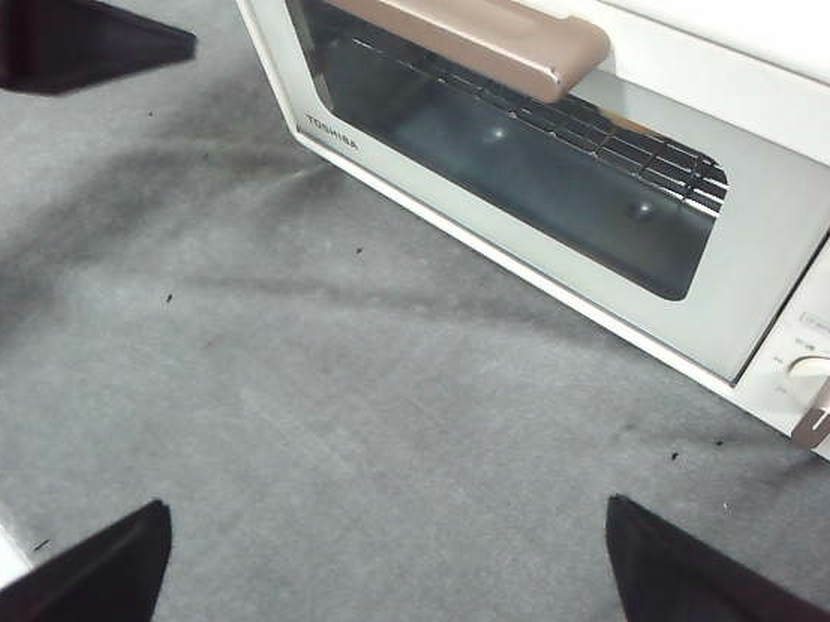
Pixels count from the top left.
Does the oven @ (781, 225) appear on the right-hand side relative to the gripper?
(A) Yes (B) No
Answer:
A
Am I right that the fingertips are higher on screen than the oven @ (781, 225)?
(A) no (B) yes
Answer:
A
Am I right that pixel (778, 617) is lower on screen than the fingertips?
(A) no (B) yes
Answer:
B
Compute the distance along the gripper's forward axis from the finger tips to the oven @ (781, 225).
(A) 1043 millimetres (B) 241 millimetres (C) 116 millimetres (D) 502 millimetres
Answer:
C
